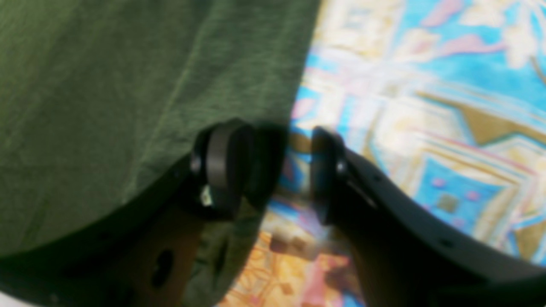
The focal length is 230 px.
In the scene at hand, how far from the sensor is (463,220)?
10.4cm

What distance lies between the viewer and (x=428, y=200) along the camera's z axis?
108 millimetres

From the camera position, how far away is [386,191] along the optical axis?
2.72 inches

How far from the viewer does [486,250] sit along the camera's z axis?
0.164 feet

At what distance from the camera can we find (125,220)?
0.199 feet

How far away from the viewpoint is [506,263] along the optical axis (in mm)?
46

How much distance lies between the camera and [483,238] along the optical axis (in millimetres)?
102

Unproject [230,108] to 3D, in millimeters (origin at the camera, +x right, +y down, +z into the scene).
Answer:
(-22, -24, 123)

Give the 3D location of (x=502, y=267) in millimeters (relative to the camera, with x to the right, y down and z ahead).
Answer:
(45, 22, 45)

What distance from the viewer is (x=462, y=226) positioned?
0.342ft

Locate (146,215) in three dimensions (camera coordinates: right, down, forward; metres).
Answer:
(-0.034, 0.017, 0.062)

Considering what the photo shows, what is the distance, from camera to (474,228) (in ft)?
0.338
